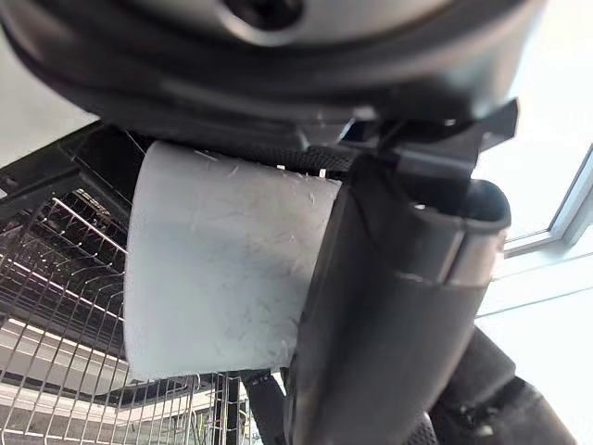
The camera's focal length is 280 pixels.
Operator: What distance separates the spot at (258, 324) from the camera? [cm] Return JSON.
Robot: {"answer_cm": 8.9}
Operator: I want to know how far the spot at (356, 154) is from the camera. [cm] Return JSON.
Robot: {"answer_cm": 6.8}
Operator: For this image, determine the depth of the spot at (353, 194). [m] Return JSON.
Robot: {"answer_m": 0.062}
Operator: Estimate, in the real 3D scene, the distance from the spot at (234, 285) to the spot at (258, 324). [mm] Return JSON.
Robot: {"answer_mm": 15}
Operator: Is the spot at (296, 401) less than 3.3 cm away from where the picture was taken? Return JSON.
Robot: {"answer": false}
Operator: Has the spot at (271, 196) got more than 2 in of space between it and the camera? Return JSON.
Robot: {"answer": true}
